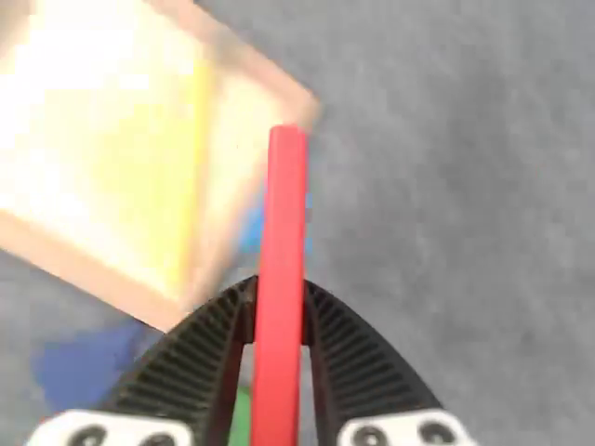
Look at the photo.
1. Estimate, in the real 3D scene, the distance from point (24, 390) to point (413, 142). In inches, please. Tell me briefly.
Estimated: 8.1 inches.
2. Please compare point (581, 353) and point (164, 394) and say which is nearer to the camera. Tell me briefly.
The nearer one is point (164, 394).
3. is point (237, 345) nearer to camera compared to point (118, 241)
yep
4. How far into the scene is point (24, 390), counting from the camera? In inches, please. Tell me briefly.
7.1 inches or so.
